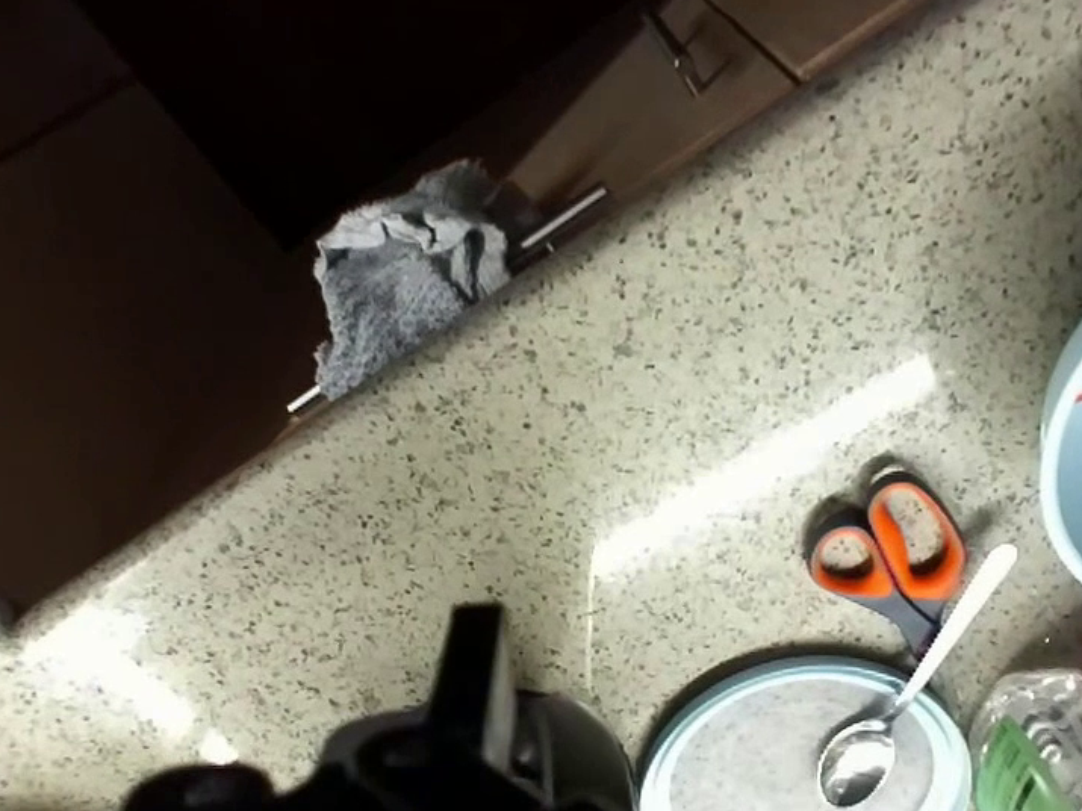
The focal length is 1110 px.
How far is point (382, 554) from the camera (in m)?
0.54
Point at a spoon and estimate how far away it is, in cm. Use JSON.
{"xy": [860, 751], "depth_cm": 61.5}
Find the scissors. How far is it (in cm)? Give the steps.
Pixel: (907, 587)
Opposite edges: (858, 602), (933, 496)
Size in the image = √((933 − 858)² + (602 − 496)²) = 130 px
Real size ≈ 6.4 cm
Distance = focal length × real size ÷ size in the image = 1110 × 6.4 ÷ 130 = 54.6 cm
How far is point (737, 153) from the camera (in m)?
0.46
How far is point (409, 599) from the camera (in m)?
0.56
